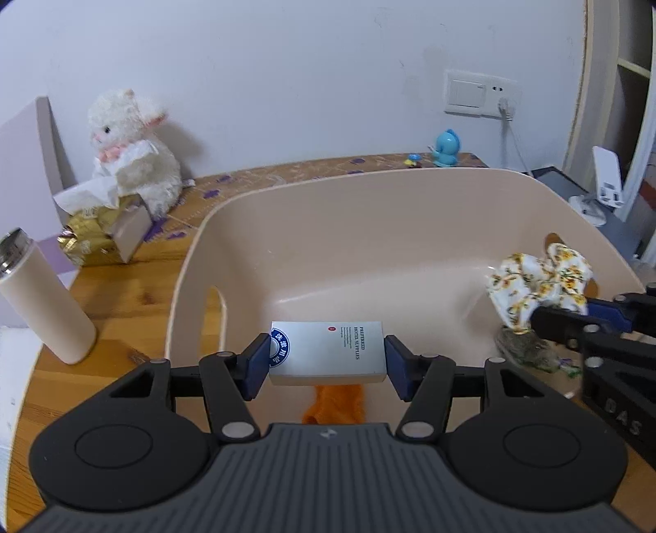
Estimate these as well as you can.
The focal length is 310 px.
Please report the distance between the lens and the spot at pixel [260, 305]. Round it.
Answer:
29 cm.
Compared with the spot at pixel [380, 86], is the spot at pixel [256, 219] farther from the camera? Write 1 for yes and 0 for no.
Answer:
0
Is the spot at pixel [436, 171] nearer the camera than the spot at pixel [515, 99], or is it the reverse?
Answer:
The nearer one is the spot at pixel [436, 171].
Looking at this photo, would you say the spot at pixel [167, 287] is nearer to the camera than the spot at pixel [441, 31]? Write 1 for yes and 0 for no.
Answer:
1
